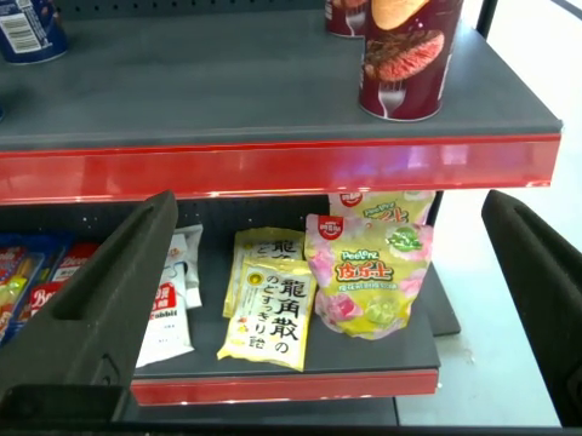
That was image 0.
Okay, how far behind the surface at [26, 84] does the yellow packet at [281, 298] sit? 11.2 in
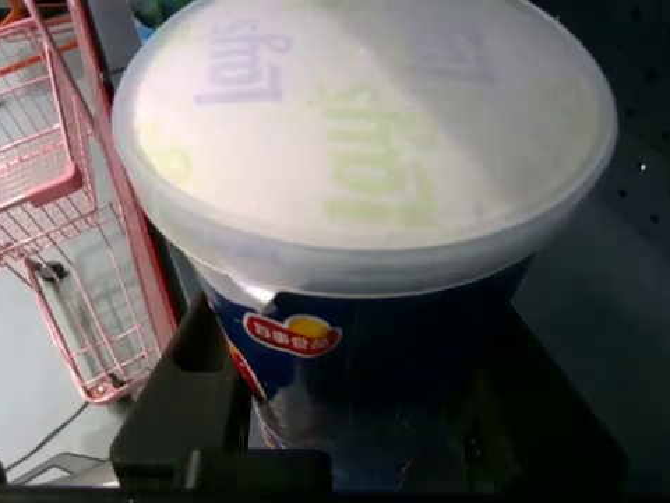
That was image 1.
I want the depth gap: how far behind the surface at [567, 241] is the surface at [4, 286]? 43.6 in
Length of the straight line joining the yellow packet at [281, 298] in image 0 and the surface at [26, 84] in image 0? 17.6 in
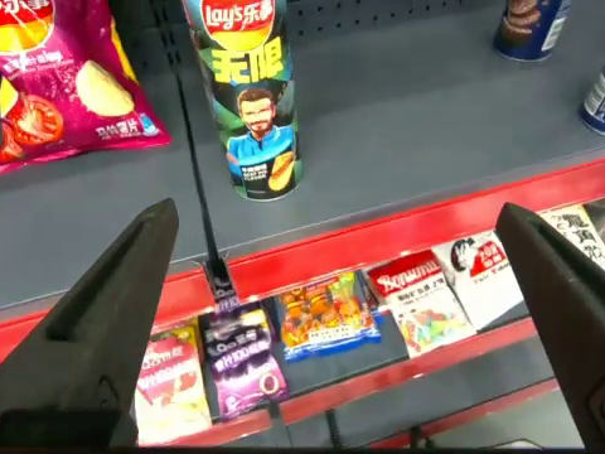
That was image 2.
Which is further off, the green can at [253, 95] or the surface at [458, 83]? The surface at [458, 83]
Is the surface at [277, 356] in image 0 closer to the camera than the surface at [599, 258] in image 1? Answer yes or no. No
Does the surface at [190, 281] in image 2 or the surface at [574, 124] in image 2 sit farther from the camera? The surface at [574, 124] in image 2
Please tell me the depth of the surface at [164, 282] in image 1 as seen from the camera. 11.8 in
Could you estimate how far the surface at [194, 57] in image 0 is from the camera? 15.7 in
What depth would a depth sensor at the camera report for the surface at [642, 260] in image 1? 11.7 in
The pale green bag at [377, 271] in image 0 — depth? 21.7 in
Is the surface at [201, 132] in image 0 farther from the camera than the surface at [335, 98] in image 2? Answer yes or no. No
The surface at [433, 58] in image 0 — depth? 10.2 in
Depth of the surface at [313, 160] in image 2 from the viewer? 14.8 in
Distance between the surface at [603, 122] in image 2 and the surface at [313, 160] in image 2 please 10.8 in
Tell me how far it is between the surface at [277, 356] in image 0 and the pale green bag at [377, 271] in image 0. 7.8 in
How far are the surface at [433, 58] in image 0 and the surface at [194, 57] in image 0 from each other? 9.5 in
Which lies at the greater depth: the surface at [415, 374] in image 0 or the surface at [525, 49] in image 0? The surface at [525, 49] in image 0
